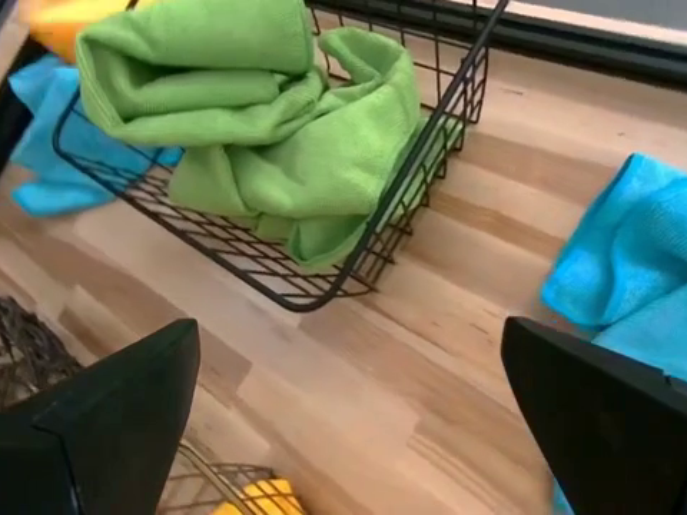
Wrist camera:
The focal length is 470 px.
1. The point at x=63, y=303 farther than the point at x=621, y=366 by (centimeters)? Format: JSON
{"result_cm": 39.9}
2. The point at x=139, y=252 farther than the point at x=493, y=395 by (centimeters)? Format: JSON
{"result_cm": 13.9}
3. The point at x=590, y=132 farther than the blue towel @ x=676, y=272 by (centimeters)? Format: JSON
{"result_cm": 6.2}
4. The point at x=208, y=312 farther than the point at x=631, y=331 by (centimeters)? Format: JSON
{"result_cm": 13.1}
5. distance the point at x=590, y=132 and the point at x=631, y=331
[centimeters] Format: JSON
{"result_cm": 14.5}
